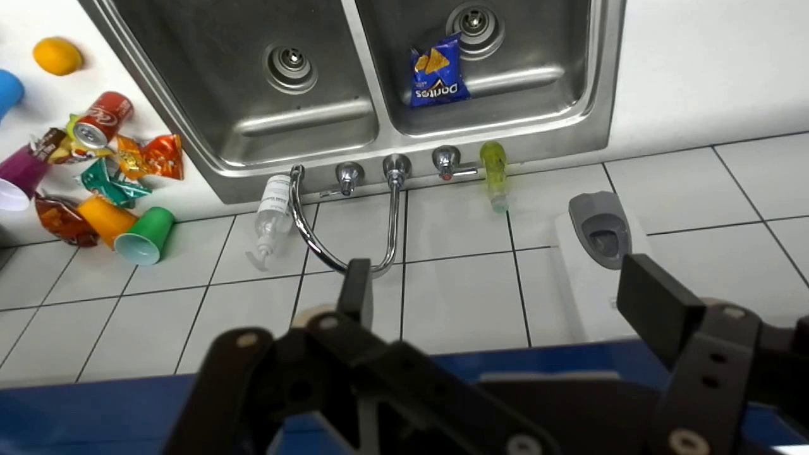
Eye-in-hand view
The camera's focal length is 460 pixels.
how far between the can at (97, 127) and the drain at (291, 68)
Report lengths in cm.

35.7 centimeters.

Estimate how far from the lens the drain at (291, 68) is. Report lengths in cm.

91.2 centimeters.

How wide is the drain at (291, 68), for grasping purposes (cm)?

10.0 centimeters.

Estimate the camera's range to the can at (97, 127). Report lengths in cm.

80.9 centimeters.

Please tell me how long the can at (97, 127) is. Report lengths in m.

0.114 meters.

